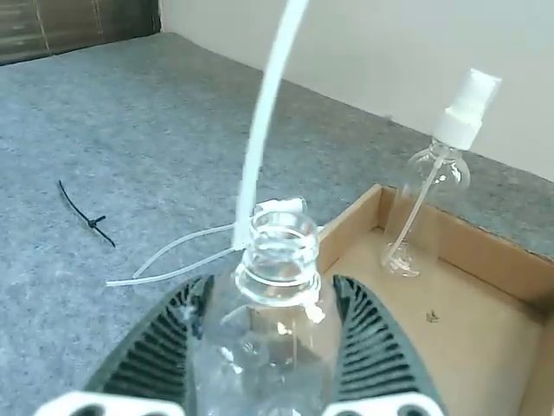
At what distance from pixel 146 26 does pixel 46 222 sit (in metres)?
0.509

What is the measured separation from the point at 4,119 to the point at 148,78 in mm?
183

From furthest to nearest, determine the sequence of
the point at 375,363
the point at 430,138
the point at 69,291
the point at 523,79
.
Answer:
the point at 430,138, the point at 523,79, the point at 69,291, the point at 375,363

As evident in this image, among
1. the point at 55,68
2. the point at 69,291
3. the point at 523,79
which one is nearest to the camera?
the point at 69,291

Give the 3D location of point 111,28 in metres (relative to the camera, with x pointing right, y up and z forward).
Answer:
(-0.296, 0.303, 0.659)

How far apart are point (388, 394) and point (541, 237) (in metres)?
0.330

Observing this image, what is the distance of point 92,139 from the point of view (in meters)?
0.412

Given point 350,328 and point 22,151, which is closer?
point 350,328

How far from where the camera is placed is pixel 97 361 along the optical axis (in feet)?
0.746

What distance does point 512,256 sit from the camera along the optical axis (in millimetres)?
271

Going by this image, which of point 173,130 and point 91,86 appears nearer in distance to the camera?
point 173,130

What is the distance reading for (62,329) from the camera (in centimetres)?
24.1

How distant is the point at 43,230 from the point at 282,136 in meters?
0.252

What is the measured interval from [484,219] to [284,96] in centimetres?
29.9

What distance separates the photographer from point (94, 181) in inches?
14.11

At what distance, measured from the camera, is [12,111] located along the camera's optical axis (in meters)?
0.449

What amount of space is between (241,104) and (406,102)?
0.205 meters

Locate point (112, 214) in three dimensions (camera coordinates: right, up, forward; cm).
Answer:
(-14.5, -0.5, 32.6)

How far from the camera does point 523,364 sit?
0.242 m

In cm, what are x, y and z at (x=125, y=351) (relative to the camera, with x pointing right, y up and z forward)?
(-3.4, -3.0, 8.4)

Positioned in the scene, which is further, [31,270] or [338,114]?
[338,114]

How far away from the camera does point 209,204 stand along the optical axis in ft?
1.125

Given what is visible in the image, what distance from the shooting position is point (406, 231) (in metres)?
0.266
